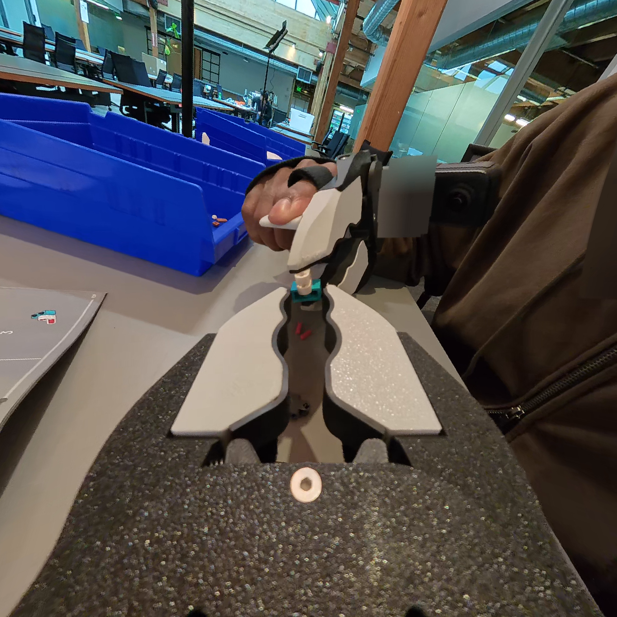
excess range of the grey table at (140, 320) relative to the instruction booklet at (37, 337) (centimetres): 5.0
